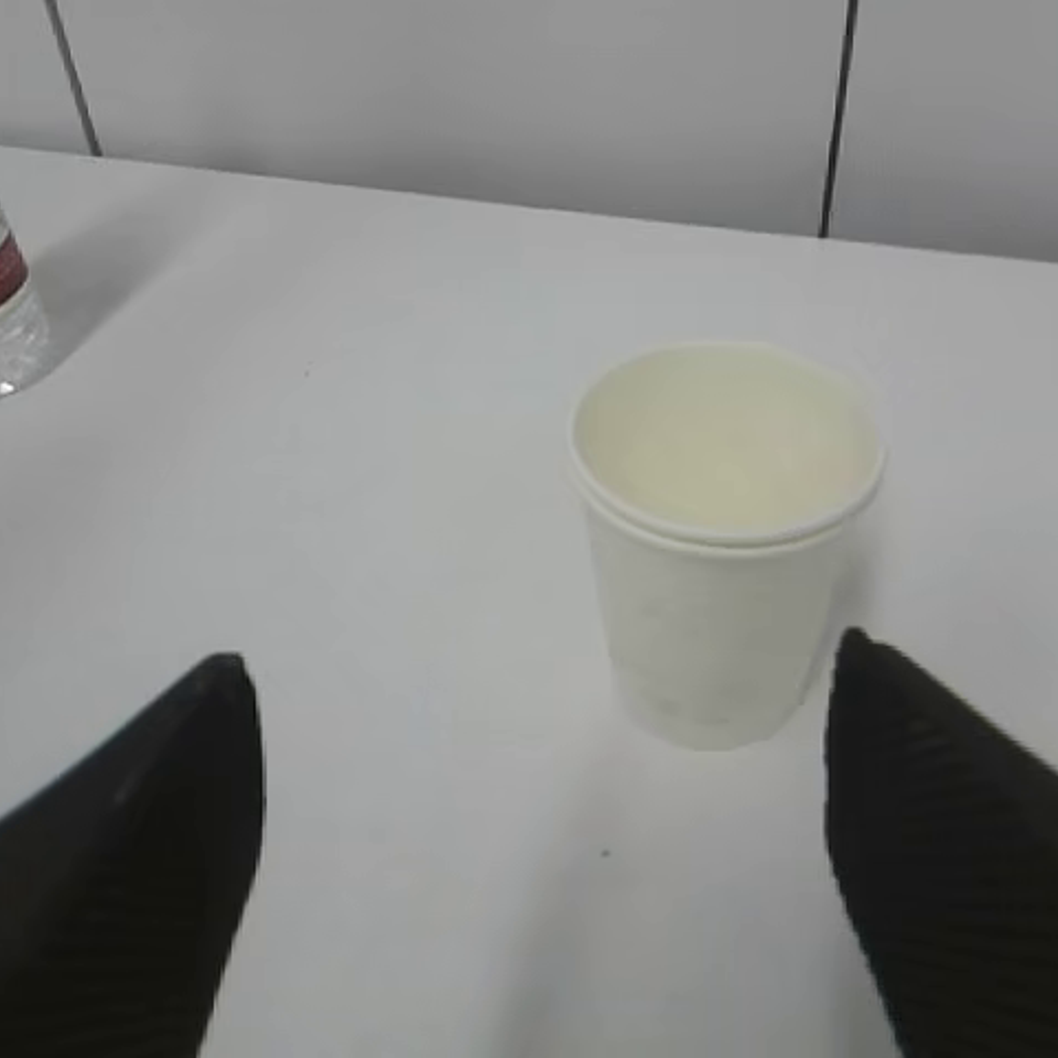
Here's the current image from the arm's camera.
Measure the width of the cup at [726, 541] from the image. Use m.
0.061 m
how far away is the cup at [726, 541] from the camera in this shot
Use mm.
226 mm
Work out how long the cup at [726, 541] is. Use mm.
103 mm
